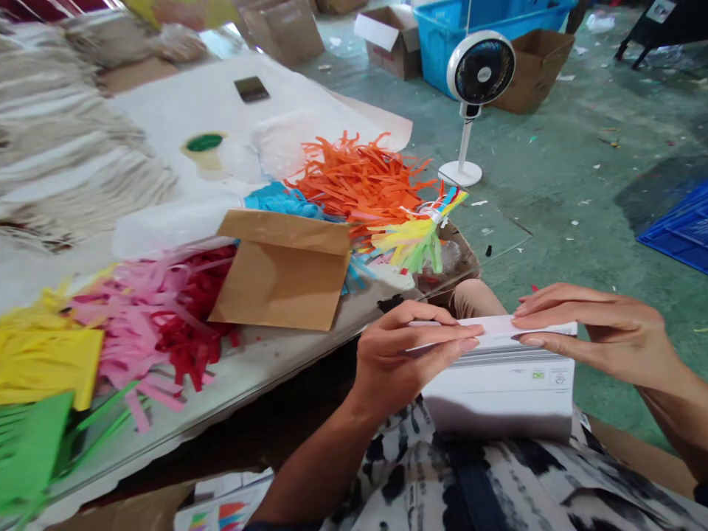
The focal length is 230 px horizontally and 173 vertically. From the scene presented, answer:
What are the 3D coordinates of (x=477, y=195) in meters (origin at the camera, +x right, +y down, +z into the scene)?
(0.815, -0.619, 1.382)

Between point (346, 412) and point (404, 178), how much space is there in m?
0.478

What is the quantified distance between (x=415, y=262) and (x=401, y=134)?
1.380 ft

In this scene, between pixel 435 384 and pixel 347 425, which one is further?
pixel 435 384

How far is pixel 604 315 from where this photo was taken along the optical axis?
132mm

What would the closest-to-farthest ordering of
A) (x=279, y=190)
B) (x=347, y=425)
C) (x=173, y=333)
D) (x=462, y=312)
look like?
(x=347, y=425), (x=173, y=333), (x=279, y=190), (x=462, y=312)

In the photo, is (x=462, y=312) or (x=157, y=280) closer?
(x=157, y=280)

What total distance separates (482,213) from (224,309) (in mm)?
1360

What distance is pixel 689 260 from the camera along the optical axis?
0.837m

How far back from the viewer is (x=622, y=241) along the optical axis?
3.245 feet

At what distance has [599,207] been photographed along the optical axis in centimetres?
109.0

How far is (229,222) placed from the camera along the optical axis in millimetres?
374

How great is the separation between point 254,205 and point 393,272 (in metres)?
0.331

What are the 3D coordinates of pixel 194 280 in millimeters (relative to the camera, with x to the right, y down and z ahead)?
(-227, 30, 427)

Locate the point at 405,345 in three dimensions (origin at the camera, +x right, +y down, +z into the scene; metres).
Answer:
(0.043, 0.086, 0.183)

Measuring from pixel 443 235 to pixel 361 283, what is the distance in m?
0.756

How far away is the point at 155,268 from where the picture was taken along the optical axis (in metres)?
0.439

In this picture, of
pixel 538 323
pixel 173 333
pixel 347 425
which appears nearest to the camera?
pixel 538 323

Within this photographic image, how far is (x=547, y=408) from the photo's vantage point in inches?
7.66

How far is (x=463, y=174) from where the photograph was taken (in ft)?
4.494

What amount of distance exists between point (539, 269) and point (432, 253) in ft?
3.603

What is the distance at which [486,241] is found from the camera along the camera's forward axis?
45.71 inches

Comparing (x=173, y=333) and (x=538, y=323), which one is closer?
(x=538, y=323)
